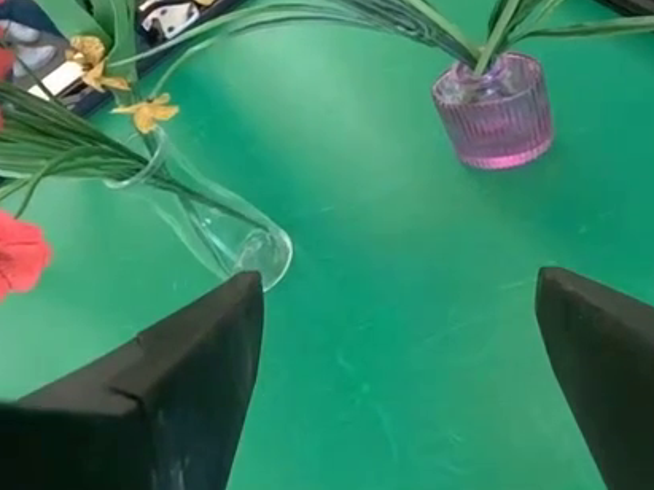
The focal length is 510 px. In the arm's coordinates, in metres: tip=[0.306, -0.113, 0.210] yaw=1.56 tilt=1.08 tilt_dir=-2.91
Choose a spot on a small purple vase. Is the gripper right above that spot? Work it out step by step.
Small purple vase: at (494, 113)
Going straight down, the gripper lands at: (531, 472)
Offset right in the image: about 0.025 m, after correcting for the viewing angle (in raw pixels, the point is left of the landing spot)
Offset up in the image: about 0.190 m
Image right, in the arm's axes = (cos(yaw), sin(yaw)) = (cos(1.56), sin(1.56)) = (0.011, 1.000)
Image up, in the arm's axes = (-sin(yaw), cos(yaw)) = (-1.000, 0.011)
Move = offset right * image right + offset up * image up = 0.025 * (0.011, 1.000) + 0.190 * (-1.000, 0.011) = (-0.190, 0.027) m
Target = tip + move = (0.306, -0.113) + (-0.190, 0.027) = (0.116, -0.086) m
Distance to move = sqrt((-0.190)^2 + 0.027^2) = 0.192 m
Lined up (within 0.02 m)? 0.192 >= 0.02, so no
